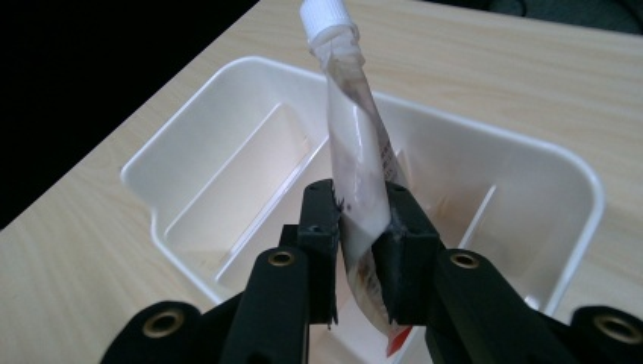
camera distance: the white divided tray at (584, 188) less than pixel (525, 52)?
Yes

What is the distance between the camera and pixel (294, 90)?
Roughly 22.9 centimetres

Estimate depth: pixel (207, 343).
Roughly 5.8 centimetres

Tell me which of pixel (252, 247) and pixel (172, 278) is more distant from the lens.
Pixel (172, 278)

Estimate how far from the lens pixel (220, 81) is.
Roughly 23.5 centimetres

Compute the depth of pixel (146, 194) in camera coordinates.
Roughly 22.2 centimetres

